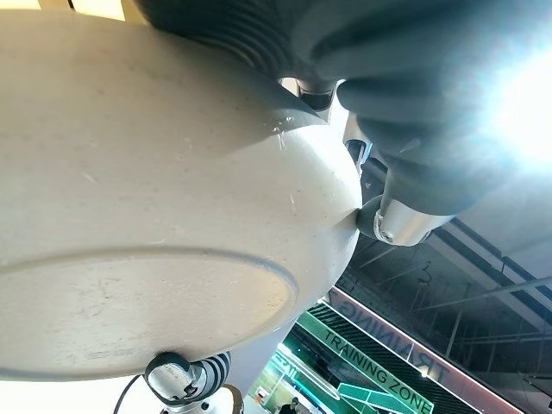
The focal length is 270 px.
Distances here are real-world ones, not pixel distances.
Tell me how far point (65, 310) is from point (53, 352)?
0.150ft

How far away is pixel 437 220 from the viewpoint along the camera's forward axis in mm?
84

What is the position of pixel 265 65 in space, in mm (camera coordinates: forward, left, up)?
(73, 4, 43)

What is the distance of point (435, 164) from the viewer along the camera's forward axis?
0.219ft

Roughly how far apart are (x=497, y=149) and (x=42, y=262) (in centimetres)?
11.3

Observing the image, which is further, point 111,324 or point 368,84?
point 111,324

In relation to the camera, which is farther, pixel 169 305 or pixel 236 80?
pixel 169 305

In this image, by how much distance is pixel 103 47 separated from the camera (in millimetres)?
53

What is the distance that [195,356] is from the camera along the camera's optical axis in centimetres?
17.4

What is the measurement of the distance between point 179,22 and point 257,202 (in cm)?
4.4

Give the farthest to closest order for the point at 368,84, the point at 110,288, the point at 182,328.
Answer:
the point at 182,328, the point at 110,288, the point at 368,84

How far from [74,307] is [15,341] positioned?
0.036 m

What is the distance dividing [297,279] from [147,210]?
0.066 m

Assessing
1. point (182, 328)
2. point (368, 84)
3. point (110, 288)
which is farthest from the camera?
point (182, 328)

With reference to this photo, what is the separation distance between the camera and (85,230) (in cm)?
6.4

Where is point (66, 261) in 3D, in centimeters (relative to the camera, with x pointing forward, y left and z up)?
(6.9, 5.5, -1.0)

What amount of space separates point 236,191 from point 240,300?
64 millimetres

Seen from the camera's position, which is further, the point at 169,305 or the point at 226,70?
the point at 169,305

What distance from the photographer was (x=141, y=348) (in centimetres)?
14.1

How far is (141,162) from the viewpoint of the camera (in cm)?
5.7

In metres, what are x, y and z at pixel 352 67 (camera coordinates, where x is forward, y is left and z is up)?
(0.060, -0.016, 0.035)

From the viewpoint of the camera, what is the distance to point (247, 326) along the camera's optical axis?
0.495 feet

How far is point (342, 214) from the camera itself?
0.098 m
